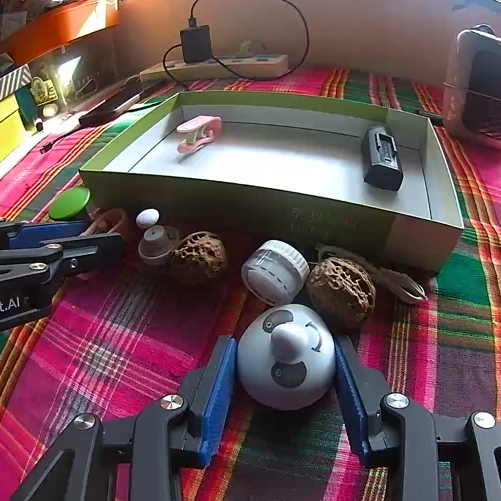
Would you say the cardboard box at pixel (x=281, y=174) is farther from the viewer than the white ball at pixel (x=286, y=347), or closer to the viewer?
Answer:
farther
If the robot picked up the cardboard box at pixel (x=281, y=174) and carried it over to the white ball, would it move up or down in the image?
Answer:
down
is a 1.5 centimeters opening between the fingers too small for the white ball?
Answer:
yes
